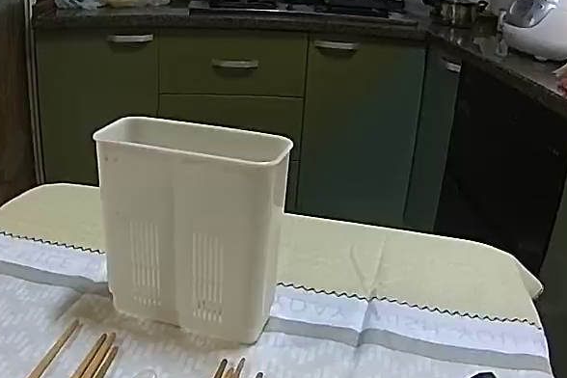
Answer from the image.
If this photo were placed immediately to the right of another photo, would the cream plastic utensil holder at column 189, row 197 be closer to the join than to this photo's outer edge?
Yes
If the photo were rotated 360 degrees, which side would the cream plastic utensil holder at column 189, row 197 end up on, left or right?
Left
